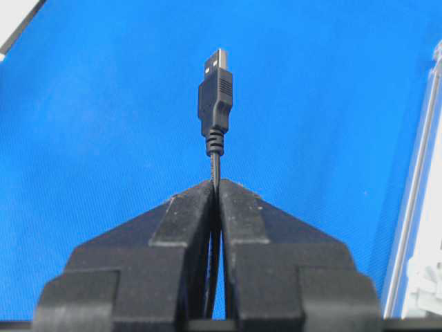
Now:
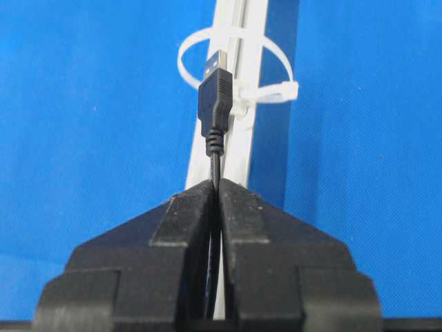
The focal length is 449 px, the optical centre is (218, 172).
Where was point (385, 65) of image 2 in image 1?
out of view
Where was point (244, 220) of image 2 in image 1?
on the gripper
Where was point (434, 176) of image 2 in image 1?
out of view
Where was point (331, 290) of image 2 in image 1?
on the gripper
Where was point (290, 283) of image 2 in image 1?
on the gripper
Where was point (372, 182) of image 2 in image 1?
out of view
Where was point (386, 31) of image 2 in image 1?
out of view
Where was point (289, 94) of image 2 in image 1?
out of view
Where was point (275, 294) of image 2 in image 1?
on the gripper
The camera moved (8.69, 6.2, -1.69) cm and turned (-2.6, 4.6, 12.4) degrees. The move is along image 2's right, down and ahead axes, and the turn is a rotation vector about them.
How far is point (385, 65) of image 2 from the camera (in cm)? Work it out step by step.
Match in image 1: out of view, so can't triangulate
Depth by eye: about 28.0 cm
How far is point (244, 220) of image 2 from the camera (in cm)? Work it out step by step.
Match in image 1: it moves with the camera, so can't triangulate
Depth by eye: about 10.4 cm
